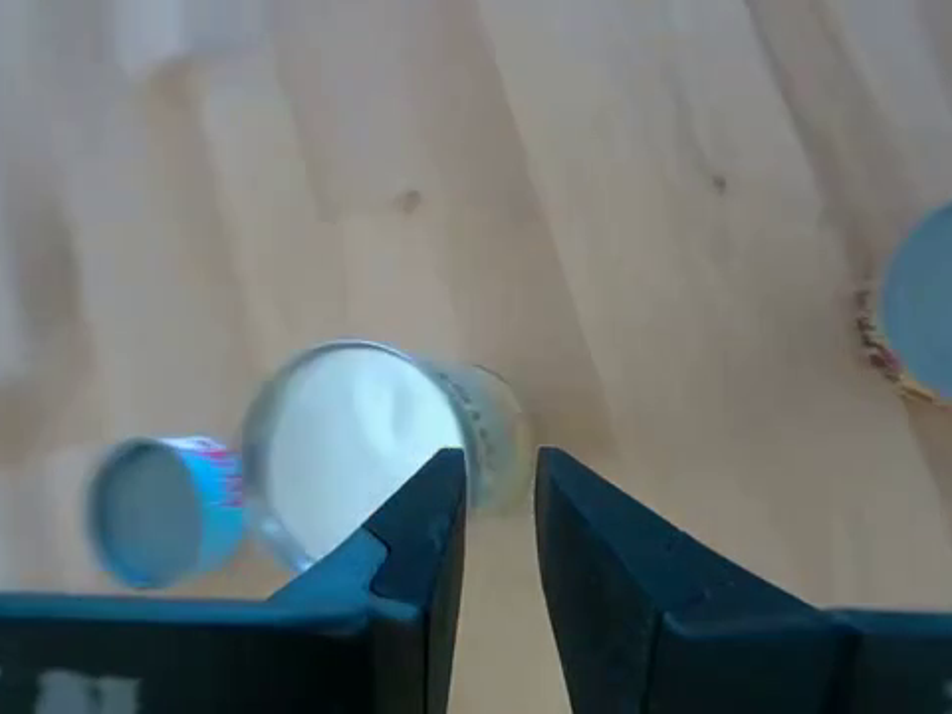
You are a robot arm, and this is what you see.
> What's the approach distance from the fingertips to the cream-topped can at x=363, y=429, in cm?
5.9 cm
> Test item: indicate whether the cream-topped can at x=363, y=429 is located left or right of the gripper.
Left
